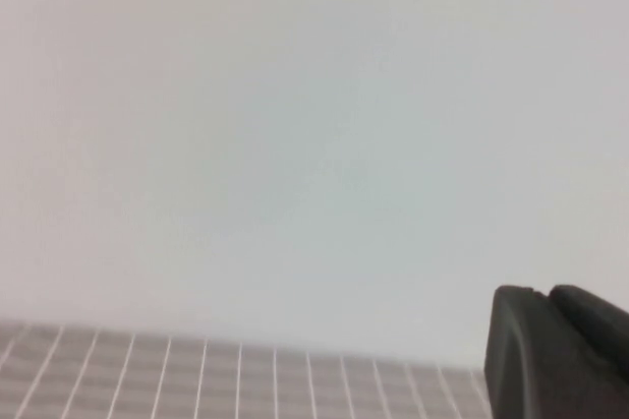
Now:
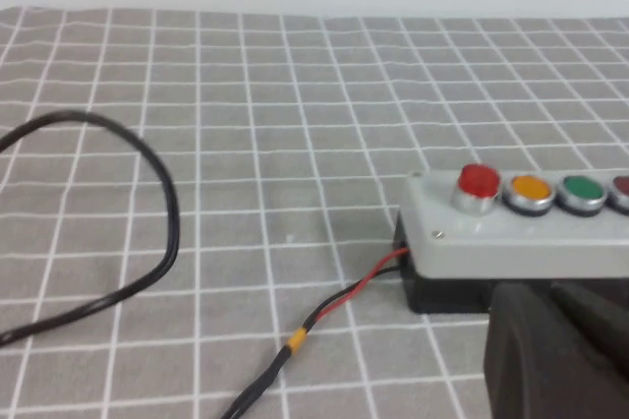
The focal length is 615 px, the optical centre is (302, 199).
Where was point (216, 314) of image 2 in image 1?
out of view
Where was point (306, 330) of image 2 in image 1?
out of view
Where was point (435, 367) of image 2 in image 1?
out of view
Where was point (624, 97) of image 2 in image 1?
out of view
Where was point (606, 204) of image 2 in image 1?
out of view
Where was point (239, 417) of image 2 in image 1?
out of view
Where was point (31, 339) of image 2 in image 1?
out of view
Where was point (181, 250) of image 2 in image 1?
out of view
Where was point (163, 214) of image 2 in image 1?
out of view
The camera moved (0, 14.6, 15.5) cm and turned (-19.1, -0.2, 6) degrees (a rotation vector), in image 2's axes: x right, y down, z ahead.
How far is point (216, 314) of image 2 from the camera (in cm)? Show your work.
Match in image 1: out of view, so can't triangulate
Depth by eye ~ 38.9 cm
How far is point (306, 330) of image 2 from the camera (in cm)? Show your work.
Match in image 1: out of view, so can't triangulate
Depth by eye ~ 37.1 cm
